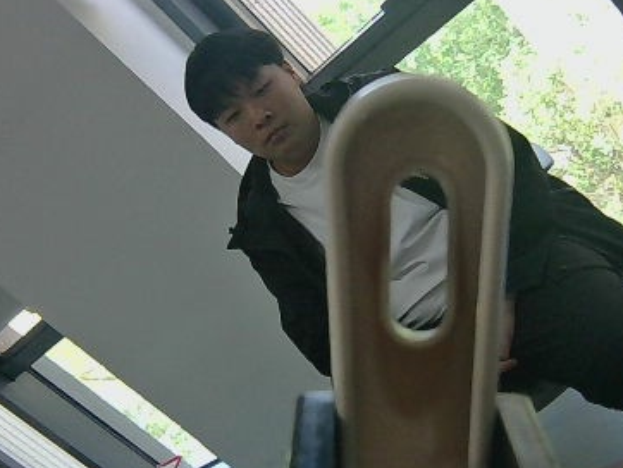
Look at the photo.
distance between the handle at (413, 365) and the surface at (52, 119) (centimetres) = 197
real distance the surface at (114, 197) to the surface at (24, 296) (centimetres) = 44
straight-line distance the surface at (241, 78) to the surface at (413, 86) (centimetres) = 121
